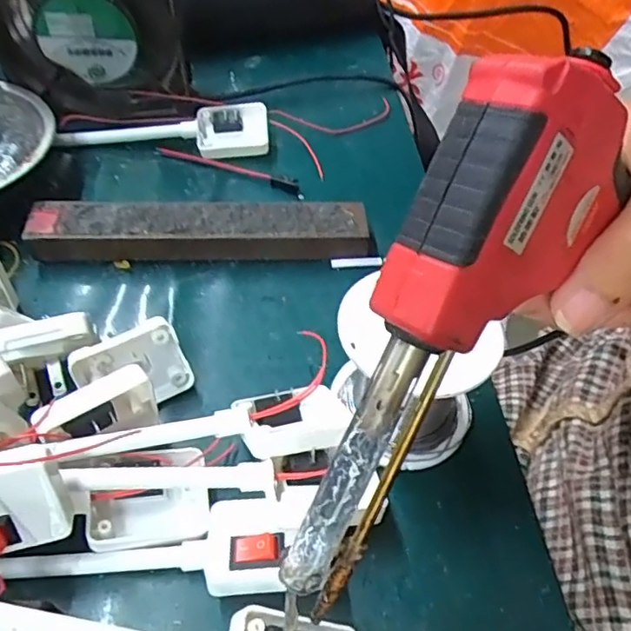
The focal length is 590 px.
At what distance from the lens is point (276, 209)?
34.7cm

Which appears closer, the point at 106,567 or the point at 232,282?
the point at 106,567

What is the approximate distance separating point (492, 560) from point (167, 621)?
0.132 m

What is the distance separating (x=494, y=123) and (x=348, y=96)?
332 millimetres

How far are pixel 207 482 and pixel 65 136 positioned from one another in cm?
27.9

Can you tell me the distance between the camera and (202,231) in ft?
1.089

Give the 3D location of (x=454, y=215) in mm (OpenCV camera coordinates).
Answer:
(37, -27, 157)

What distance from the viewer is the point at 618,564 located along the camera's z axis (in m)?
0.260

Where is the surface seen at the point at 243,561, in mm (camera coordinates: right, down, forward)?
(-27, 92, 221)

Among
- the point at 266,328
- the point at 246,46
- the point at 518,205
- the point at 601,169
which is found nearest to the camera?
the point at 518,205

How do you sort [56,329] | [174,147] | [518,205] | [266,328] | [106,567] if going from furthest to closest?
1. [174,147]
2. [266,328]
3. [56,329]
4. [106,567]
5. [518,205]

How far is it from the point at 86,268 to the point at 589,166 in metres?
0.267

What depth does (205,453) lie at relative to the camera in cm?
25.7

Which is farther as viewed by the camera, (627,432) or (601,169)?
(627,432)

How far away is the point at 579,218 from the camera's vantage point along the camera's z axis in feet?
0.594

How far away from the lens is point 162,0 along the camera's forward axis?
385mm

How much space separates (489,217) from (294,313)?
0.591 feet

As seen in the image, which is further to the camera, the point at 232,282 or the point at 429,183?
the point at 232,282

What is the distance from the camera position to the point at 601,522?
273 mm

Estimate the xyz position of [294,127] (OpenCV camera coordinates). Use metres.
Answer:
(-0.015, -0.133, 0.419)

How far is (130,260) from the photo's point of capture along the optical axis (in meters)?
0.338

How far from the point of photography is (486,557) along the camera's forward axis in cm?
24.7

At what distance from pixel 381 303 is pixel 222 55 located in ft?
1.264
